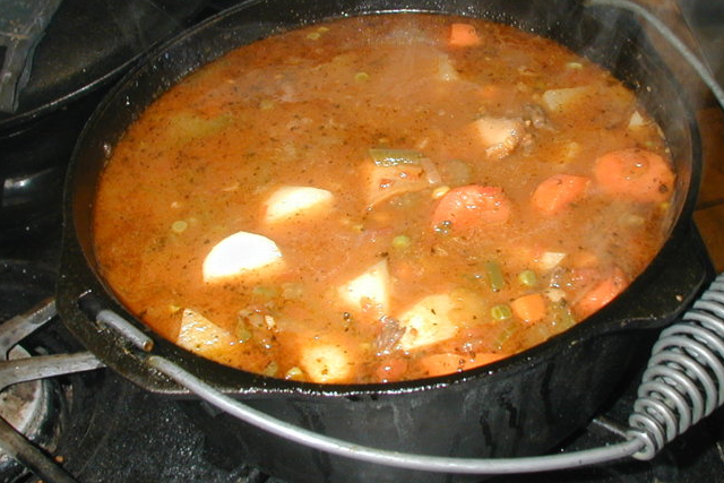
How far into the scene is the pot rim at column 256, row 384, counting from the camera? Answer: Somewhere near 44 cm.
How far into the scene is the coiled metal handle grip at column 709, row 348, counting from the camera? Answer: Somewhere near 45 cm.
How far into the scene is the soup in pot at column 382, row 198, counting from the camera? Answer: Somewhere near 57 cm.
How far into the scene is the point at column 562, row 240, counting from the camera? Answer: Somewhere near 54 cm.
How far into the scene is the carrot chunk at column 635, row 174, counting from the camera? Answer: Somewhere near 56 cm.
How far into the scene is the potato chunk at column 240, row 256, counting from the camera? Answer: Somewhere near 54 cm.
